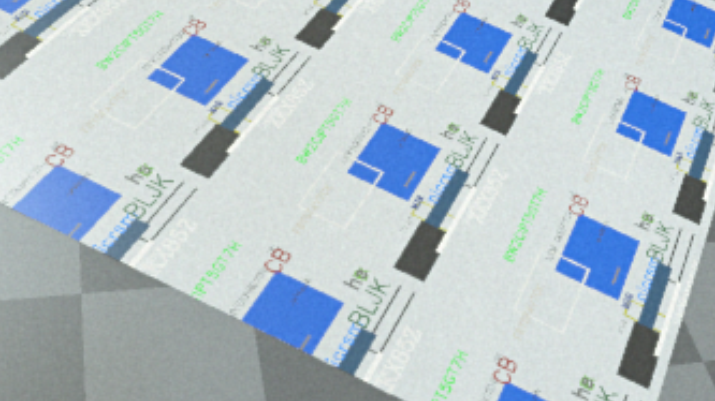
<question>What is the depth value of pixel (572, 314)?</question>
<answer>26.5 centimetres.</answer>
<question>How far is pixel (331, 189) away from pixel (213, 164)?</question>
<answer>3.2 centimetres.</answer>
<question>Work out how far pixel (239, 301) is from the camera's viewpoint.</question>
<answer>25.2 centimetres.</answer>
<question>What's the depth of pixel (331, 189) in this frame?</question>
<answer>27.9 centimetres.</answer>
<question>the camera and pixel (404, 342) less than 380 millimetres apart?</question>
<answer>Yes.</answer>
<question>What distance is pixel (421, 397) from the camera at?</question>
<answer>24.2 centimetres.</answer>
